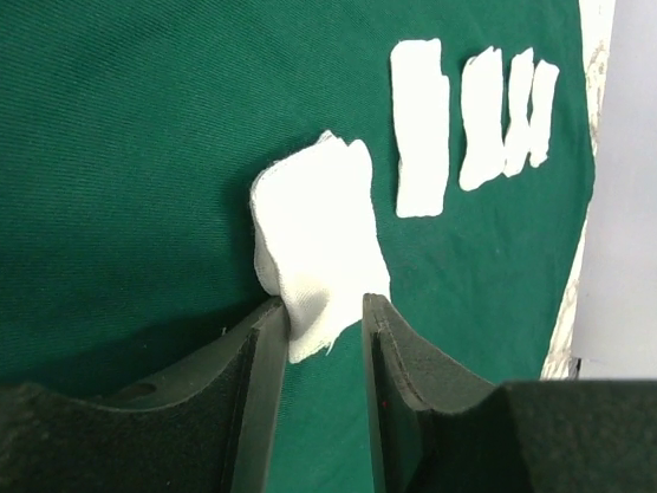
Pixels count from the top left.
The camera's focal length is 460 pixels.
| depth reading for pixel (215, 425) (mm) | 69 |
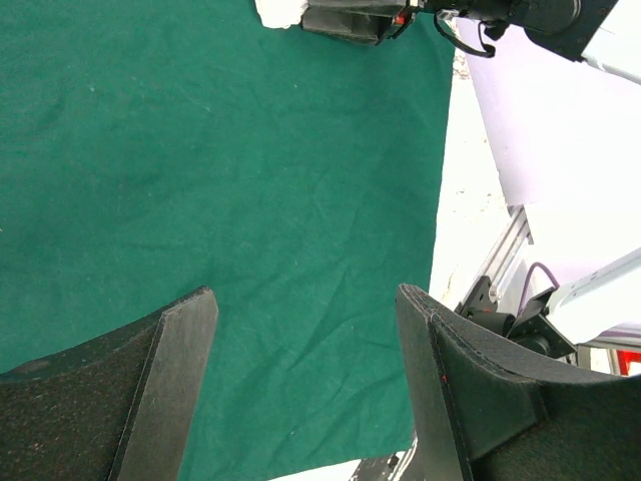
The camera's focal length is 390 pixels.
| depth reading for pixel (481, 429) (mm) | 72 |
